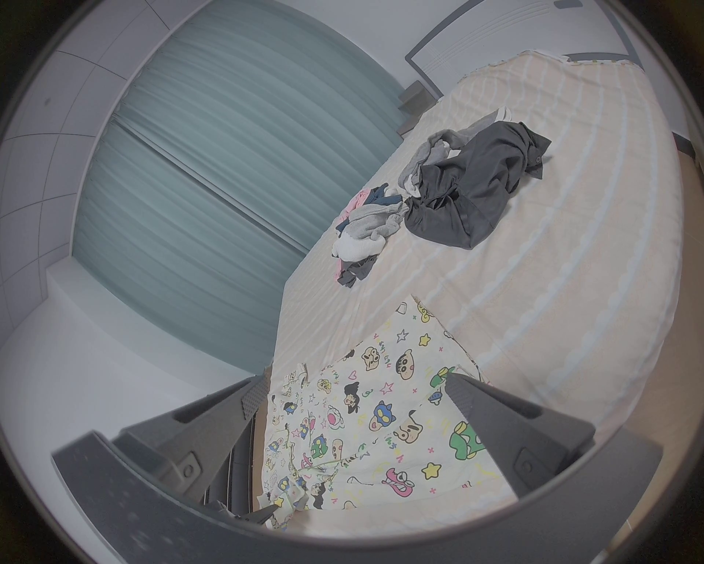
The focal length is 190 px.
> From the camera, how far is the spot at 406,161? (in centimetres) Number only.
84.4
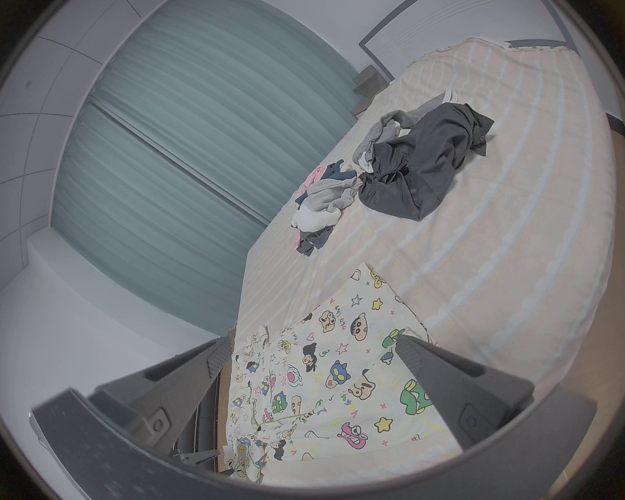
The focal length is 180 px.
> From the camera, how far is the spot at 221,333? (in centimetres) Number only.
208.4
